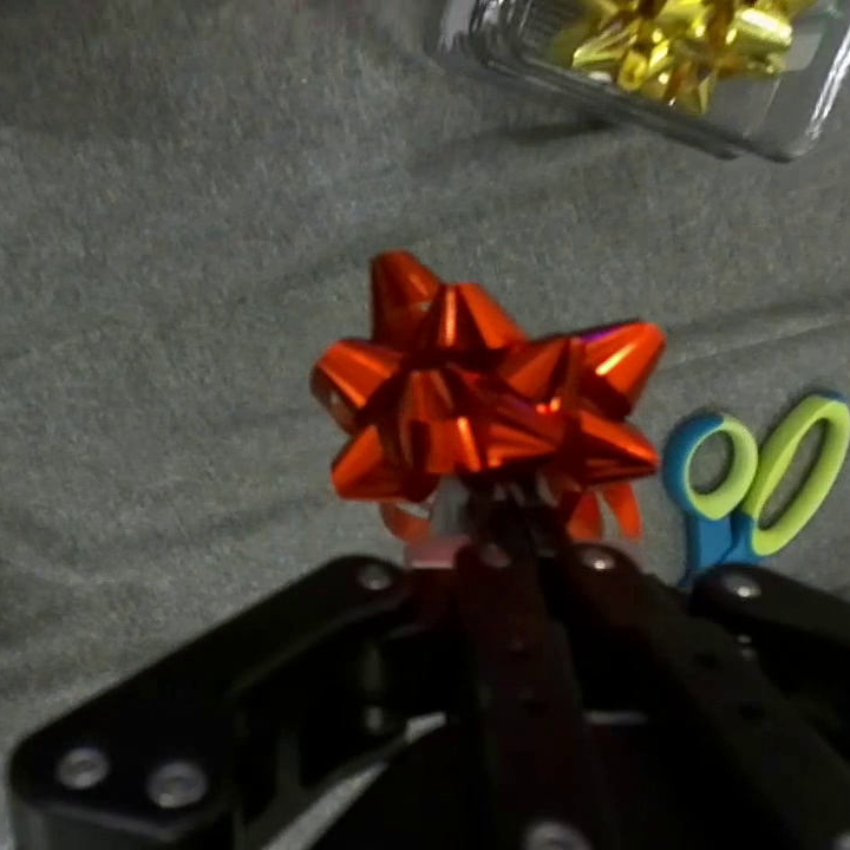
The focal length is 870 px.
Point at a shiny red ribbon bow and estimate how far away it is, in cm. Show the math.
Pixel: (458, 399)
Opposite edges: (315, 370), (655, 468)
Size in pixels = √((655 − 315)² + (468 − 370)²) = 354 px
Real size ≈ 6.3 cm
Distance = focal length × real size ÷ size in pixels = 870 × 6.3 ÷ 354 = 15.5 cm
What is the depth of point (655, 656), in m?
0.097
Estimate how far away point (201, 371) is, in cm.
33.7
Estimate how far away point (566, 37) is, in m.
0.234
